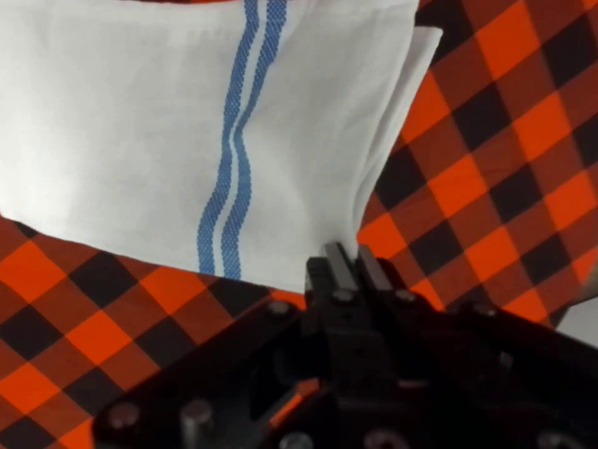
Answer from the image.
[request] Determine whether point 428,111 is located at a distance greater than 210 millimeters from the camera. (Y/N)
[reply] Y
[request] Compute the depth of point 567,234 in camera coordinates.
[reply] 44.3 centimeters
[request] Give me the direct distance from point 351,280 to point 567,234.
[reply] 37.8 centimeters
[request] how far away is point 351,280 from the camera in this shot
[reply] 14.3 centimeters
